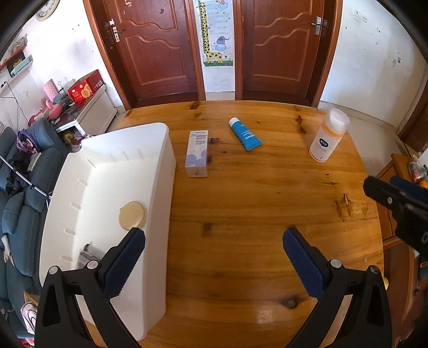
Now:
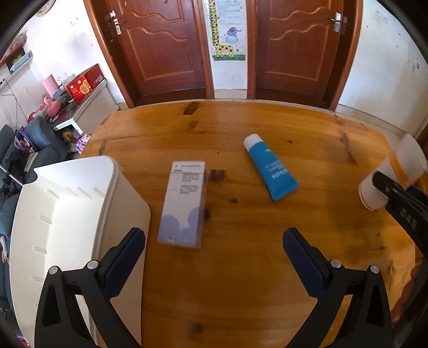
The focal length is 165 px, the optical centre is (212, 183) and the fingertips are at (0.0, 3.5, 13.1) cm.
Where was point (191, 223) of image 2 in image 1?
[203, 156]
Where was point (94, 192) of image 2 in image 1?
[137, 153]
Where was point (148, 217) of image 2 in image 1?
[175, 162]
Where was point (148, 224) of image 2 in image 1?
[175, 167]
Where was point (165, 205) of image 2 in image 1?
[188, 149]
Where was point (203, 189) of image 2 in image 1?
[207, 143]
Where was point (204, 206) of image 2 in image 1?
[208, 154]
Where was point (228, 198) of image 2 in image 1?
[221, 151]
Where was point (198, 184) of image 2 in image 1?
[205, 140]
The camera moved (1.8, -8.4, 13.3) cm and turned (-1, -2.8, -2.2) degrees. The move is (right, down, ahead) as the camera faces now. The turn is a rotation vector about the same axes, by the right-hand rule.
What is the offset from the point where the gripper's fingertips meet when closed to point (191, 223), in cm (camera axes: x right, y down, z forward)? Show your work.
Same point in image 1: (203, 156)
Lens distortion: small
With the camera's turn undone = (203, 156) rotated by (1, 2.8, 2.2) degrees = (212, 153)
Disparity in y = 153 - 223 = -70 px
Pixels from centre = 153 - 183 = -30 px
Depth = (focal length * move down - pixels from centre * move ahead) / disparity = (165 * (-8.4) - (-30) * 13.3) / (-70) = (-1386 - (-399)) / (-70) = -987 / (-70) = 14.1 cm
Right of the camera = (x - centre x) * depth / focal length = (191 - 212) * 14.1 / 165 = -1.8 cm
Down from the camera = (y - centre y) * depth / focal length = (223 - 183) * 14.1 / 165 = 3.4 cm
From the fingertips = (right, down, depth) - fingertips = (-1.8, 3.4, 14.1) - (0.0, 3.5, 13.1) = (-1.8, -0.1, 1.0) cm
Would the fingertips close on that exact spot? maybe
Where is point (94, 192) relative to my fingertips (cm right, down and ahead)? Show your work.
Same point in image 1: (137, 153)
Lens distortion: too large to triangulate
Depth by eye ≈ 17.8 cm
Right of the camera ≈ -15.6 cm
Down from the camera ≈ 1.1 cm
From the fingertips = (right, down, depth) - fingertips = (-15.6, 1.1, 17.8) - (0.0, 3.5, 13.1) = (-15.6, -2.4, 4.7) cm
Would the fingertips close on that exact spot? no
